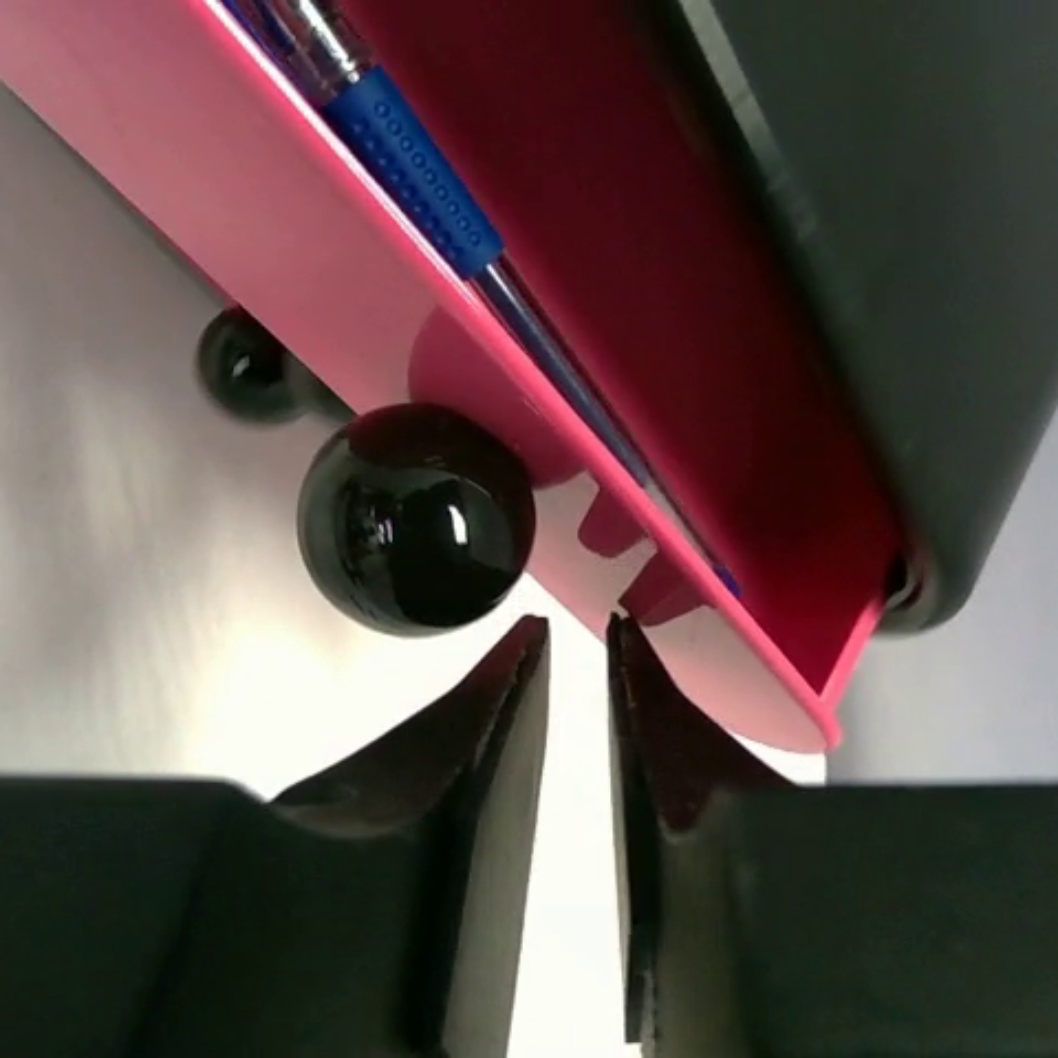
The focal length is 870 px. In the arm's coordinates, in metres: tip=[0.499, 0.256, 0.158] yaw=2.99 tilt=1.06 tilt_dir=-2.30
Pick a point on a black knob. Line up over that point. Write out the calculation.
Black knob: pixel (415, 501)
Spot straight below the gripper: (261, 573)
Error right in the picture ≈ -0.035 m (as if seen from straight overhead; perspective puts the point's pixel right of the landing spot)
Error up in the picture ≈ 0.024 m
Picture right, in the arm's axes = (cos(yaw), sin(yaw)) = (cos(2.99), sin(2.99)) = (-0.989, 0.151)
Picture up, in the arm's axes = (-sin(yaw), cos(yaw)) = (-0.151, -0.989)
Move = error right × picture right + error up × picture up = -0.035 × (-0.989, 0.151) + 0.024 × (-0.151, -0.989) = (0.031, -0.029) m
Goal = tip + move = (0.499, 0.256) + (0.031, -0.029) = (0.530, 0.227) m
Distance to move = √(0.031² + (-0.029)²) = 0.042 m
Lined up already (within 0.02 m)? 0.042 ≥ 0.02, so no
